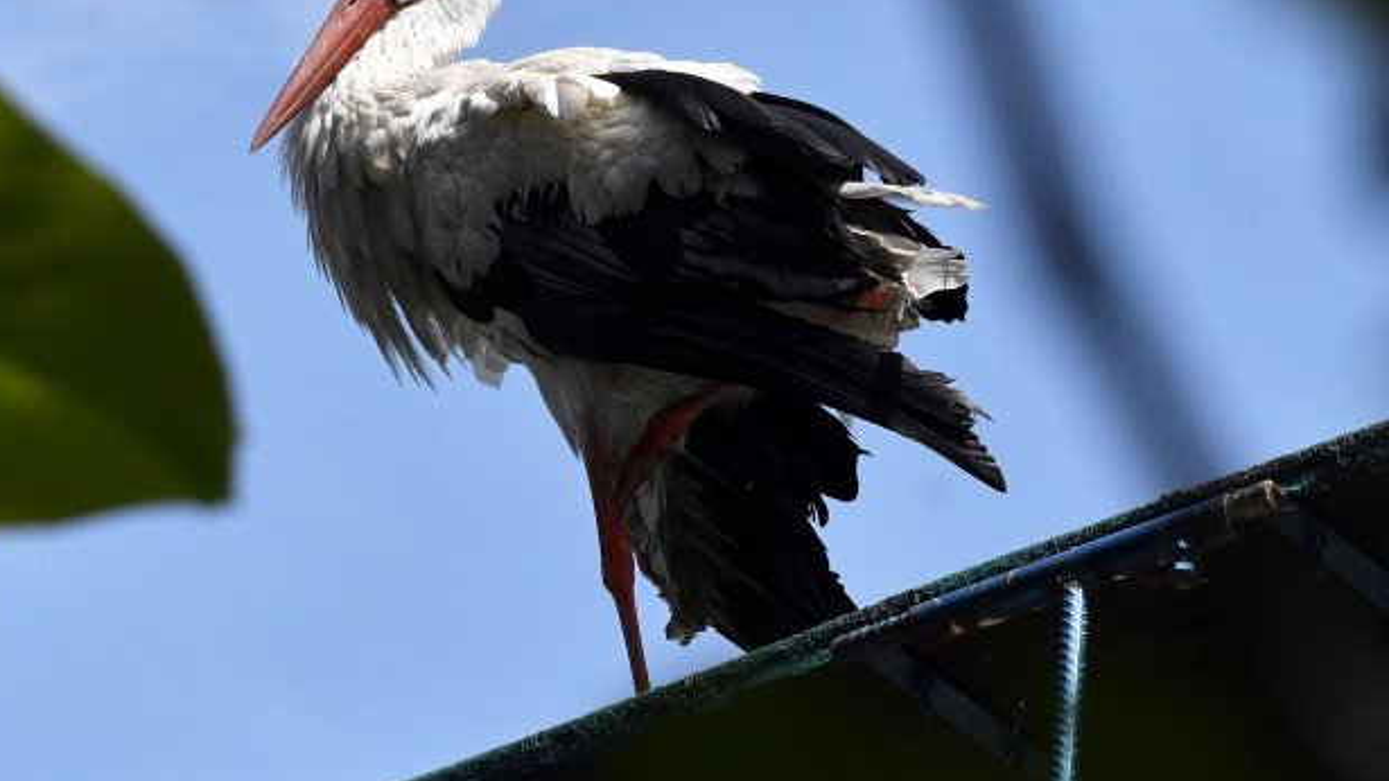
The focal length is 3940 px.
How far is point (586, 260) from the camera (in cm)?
362.1
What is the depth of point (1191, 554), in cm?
245.4
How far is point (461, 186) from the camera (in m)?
3.69
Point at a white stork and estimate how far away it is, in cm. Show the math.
Pixel: (626, 267)
Endpoints: (342, 3), (999, 484)
Size in the image = √((999 − 342)² + (484 − 3)²) = 814 px
Physical size ≈ 76.0 cm
Distance = focal length × physical size ÷ size in the image = 3940 × 76.0 ÷ 814 = 367.9 cm
